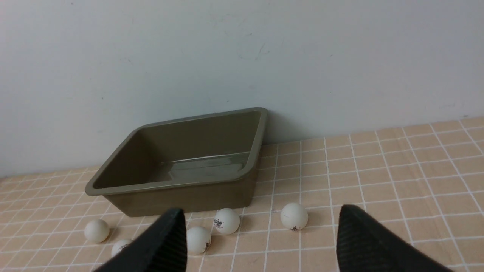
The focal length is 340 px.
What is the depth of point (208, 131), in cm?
71.6
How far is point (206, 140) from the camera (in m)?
0.727
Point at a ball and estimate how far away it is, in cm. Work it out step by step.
Position in the image: (293, 212)
Opposite edges: (281, 210), (306, 223)
Apparent size = sqrt((306 - 281)^2 + (223 - 210)^2) = 28 px
Real size ≈ 3.9 cm
Distance from the camera = focal length * real size / apparent size = 340 * 3.9 / 28 = 47.4 cm
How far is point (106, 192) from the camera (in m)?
0.562
